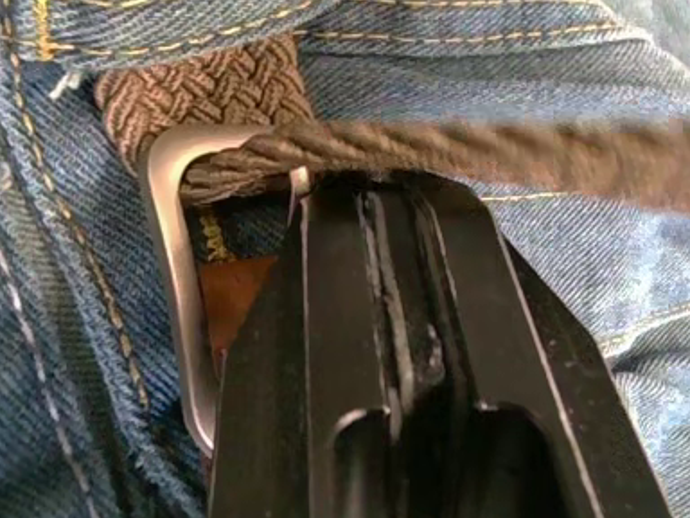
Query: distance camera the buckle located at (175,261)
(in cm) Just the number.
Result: 9.0
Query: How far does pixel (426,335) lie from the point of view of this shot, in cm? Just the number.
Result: 6.7
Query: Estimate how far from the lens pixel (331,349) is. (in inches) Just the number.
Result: 2.4
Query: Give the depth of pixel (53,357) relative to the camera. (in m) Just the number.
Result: 0.088
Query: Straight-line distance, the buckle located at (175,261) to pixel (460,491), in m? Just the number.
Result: 0.046
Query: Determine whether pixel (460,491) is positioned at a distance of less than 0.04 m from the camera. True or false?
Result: false
